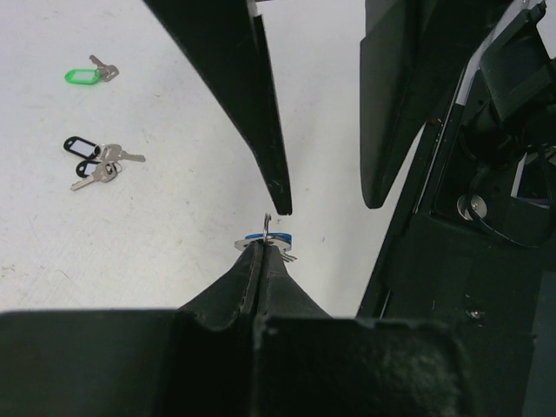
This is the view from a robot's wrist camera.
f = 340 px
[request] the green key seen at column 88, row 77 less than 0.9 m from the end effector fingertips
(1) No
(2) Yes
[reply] (2)
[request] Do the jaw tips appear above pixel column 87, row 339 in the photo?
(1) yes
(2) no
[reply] (1)
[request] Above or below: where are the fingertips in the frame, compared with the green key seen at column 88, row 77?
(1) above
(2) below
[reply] (2)
